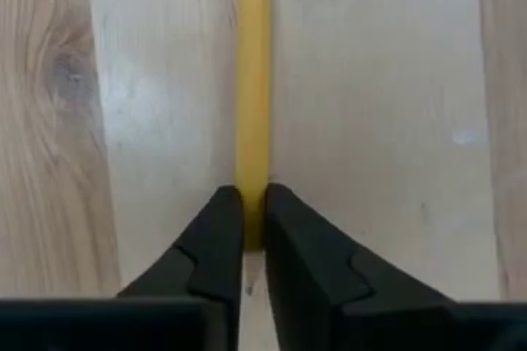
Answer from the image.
**Distance, please: fingertips to the yellow pencil located at 251,38. (in centimetres)**
4.2

